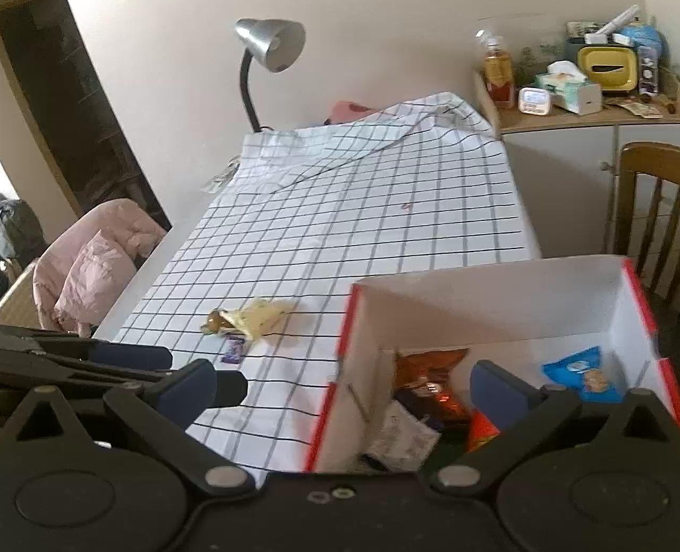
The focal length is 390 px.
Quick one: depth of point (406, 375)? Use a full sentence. In this image, the depth of point (406, 375) is roughly 36.7cm.
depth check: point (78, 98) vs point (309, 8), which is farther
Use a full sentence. As for point (78, 98) and point (309, 8), the farther away is point (78, 98).
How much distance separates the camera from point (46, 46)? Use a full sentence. The scene depth at point (46, 46) is 219.1cm.
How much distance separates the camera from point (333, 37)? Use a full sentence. The z-distance from the camera to point (333, 37) is 99.7cm.
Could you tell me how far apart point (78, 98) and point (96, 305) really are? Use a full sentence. The distance from point (78, 98) to point (96, 305) is 262.0cm.
